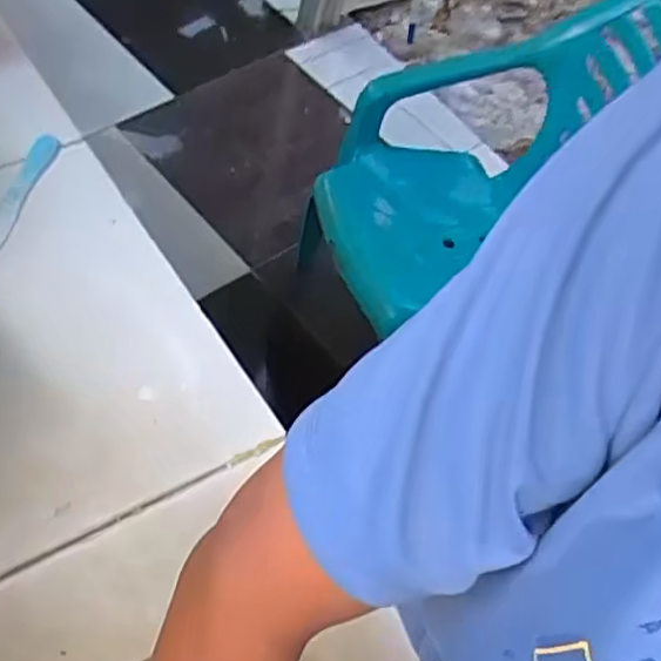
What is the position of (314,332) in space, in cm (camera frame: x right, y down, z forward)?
(-5.2, 1.2, 187.5)

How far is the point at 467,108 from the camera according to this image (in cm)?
256.0

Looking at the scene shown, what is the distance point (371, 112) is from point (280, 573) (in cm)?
135.7

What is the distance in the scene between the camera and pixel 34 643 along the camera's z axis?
47.0 centimetres

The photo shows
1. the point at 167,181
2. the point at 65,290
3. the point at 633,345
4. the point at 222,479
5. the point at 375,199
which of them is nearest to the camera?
the point at 633,345

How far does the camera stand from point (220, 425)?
612mm

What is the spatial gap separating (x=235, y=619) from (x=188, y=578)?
0.040 meters

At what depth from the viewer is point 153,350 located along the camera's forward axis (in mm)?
634

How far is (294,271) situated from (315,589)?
1.543 meters

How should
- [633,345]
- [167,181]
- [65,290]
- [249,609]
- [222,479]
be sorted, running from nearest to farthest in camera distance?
[633,345]
[249,609]
[222,479]
[65,290]
[167,181]

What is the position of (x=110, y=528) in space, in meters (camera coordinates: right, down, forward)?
(-0.170, 0.154, 0.527)

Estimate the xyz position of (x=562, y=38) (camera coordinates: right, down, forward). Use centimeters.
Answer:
(40.8, -52.6, 155.6)

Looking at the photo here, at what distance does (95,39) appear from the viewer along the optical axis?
2.288 metres

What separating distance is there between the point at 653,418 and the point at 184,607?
199 mm

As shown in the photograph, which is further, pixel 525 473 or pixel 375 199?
pixel 375 199

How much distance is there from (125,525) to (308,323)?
1348mm

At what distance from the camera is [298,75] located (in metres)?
2.208

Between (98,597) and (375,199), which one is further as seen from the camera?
(375,199)

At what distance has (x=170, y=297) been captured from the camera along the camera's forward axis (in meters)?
0.671

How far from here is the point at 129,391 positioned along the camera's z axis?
60.6 cm

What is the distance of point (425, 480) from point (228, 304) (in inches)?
63.01

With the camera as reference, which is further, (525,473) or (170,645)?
(170,645)

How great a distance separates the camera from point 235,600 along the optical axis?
28.7cm
